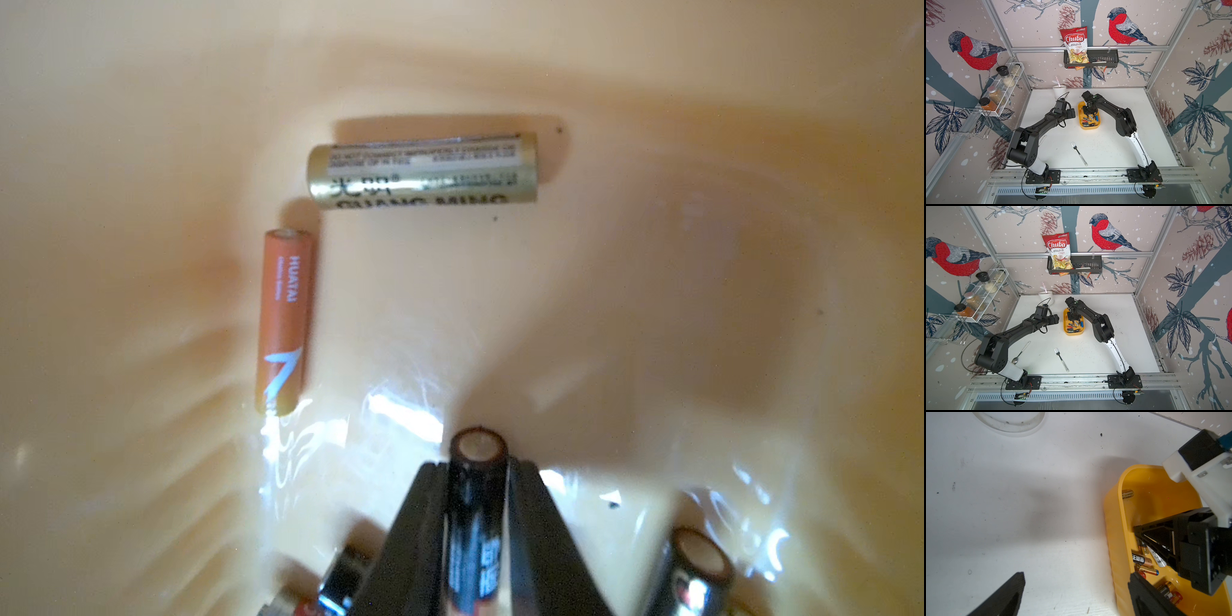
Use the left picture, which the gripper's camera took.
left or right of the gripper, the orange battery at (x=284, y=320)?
left
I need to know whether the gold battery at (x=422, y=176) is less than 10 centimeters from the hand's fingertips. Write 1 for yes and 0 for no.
1
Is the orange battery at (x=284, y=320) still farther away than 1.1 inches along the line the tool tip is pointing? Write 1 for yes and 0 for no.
0
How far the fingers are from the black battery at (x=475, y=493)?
approx. 13 millimeters
